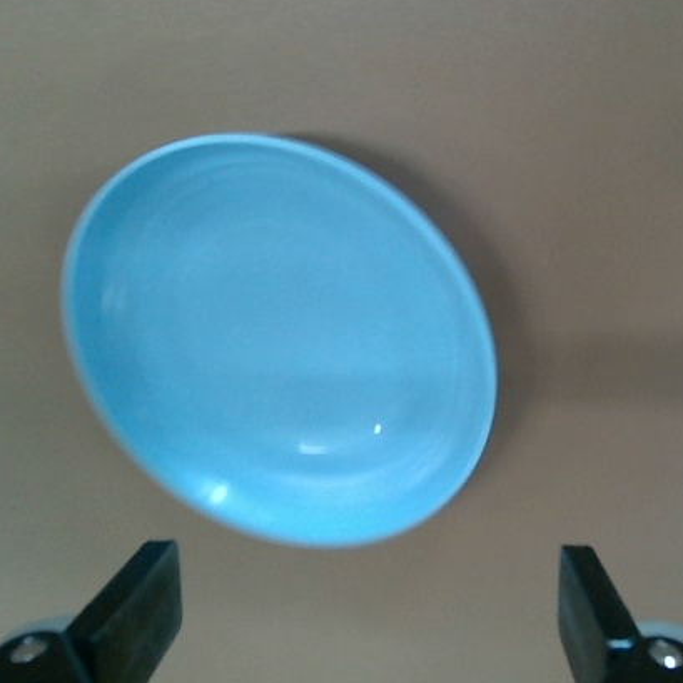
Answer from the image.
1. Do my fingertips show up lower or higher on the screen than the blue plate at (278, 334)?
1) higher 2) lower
2) lower
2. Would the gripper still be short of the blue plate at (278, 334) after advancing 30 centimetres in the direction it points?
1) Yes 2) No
2) No
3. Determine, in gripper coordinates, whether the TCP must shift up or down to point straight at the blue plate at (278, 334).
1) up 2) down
1) up
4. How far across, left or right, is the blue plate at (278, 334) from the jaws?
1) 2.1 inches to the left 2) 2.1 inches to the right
1) 2.1 inches to the left
